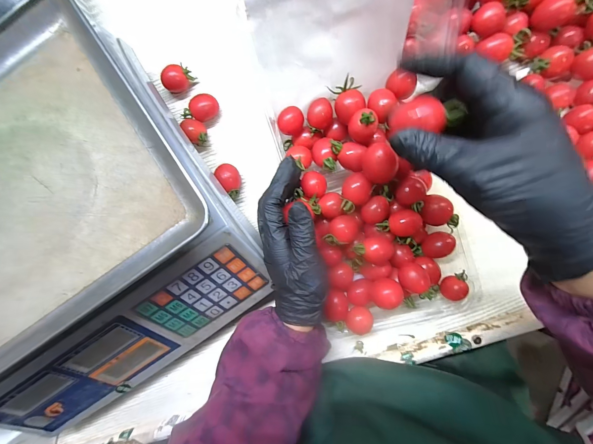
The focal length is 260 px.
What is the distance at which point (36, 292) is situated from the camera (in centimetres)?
21.6

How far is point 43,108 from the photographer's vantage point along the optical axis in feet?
0.686

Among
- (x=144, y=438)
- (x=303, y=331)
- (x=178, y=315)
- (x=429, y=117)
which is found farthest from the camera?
(x=144, y=438)

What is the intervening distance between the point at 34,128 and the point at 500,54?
0.448 m

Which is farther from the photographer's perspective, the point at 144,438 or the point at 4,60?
the point at 144,438

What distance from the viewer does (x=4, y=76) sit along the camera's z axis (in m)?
0.212

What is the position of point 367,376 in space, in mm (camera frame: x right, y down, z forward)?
(70, 153, 254)

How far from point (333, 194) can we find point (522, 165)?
15.2 cm

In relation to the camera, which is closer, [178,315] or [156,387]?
[178,315]

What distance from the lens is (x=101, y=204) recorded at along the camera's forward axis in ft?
0.687

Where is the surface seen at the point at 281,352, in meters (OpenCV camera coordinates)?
(-0.013, 0.109, 0.215)

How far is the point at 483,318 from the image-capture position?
28.3 cm

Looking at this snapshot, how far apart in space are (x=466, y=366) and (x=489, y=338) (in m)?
0.069

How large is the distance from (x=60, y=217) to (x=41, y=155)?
54 mm

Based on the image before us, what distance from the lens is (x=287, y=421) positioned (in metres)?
0.227

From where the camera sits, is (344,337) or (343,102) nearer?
(343,102)

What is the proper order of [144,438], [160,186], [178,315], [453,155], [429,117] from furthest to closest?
1. [144,438]
2. [178,315]
3. [160,186]
4. [429,117]
5. [453,155]

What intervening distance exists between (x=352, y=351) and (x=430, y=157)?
0.236m

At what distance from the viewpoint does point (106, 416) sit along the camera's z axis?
32.3 cm

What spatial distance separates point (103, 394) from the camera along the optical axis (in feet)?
0.943

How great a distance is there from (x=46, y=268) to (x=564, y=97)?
1.677 feet

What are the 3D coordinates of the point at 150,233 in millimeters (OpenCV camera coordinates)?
(-116, 9, 203)

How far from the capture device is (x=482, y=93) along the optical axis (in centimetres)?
14.1
